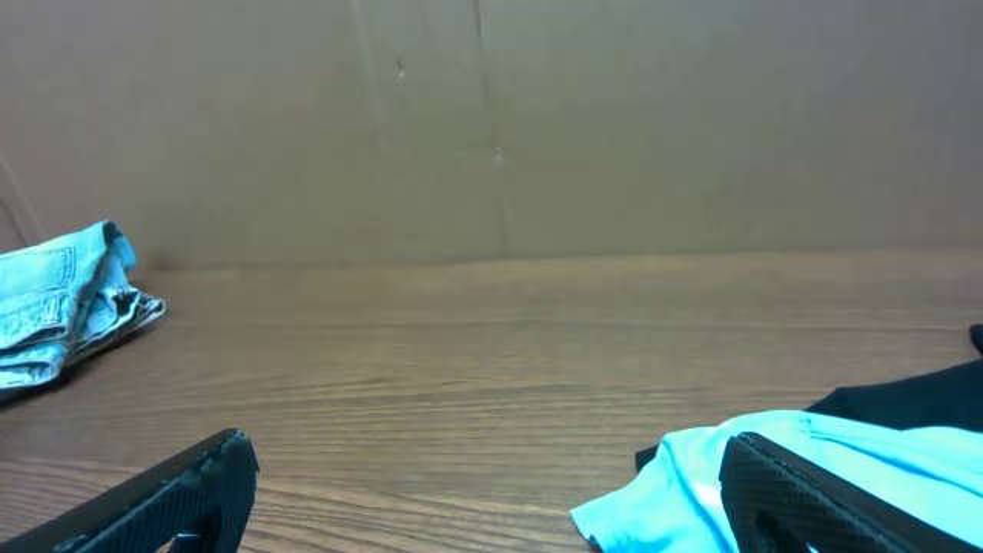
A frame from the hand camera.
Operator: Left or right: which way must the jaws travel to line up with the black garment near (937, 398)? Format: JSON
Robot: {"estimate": "right"}
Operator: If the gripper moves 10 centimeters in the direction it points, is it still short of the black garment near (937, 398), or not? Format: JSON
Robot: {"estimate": true}
